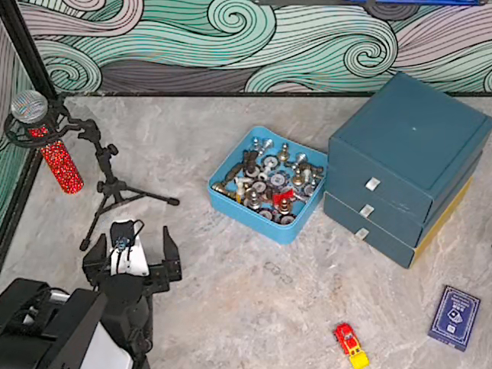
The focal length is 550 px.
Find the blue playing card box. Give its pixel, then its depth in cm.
(455, 315), 89.0 cm
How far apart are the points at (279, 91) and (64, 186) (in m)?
0.511
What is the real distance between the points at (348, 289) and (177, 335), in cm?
29.1
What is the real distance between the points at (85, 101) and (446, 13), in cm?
80.2
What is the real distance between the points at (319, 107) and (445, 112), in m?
0.364
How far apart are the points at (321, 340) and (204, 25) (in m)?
0.655
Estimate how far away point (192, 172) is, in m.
1.104
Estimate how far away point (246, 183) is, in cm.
107.1
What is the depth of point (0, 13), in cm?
107.5
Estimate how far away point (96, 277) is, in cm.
80.1
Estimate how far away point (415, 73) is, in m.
1.204
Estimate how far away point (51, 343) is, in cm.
48.8
